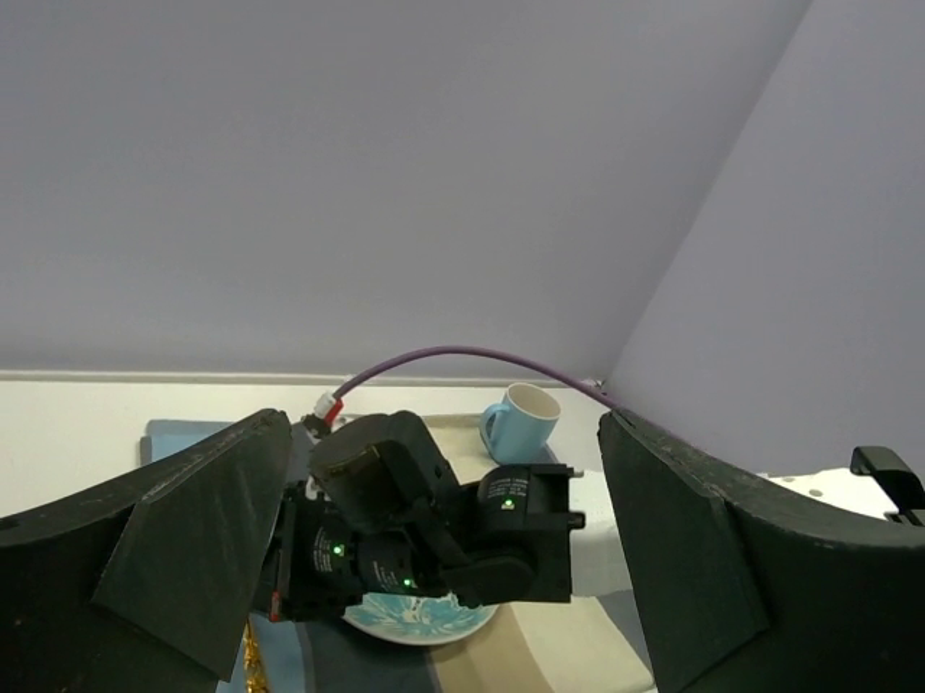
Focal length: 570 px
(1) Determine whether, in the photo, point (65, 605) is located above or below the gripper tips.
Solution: Below.
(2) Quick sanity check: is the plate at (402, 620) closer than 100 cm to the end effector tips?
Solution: Yes.
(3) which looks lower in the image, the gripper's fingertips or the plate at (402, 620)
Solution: The plate at (402, 620).
